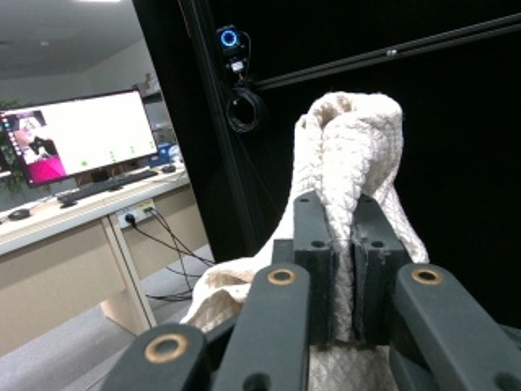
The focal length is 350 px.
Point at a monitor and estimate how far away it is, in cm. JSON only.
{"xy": [80, 134], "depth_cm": 168.8}
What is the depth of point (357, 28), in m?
1.051
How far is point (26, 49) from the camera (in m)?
5.026
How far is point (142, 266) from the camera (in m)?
1.621
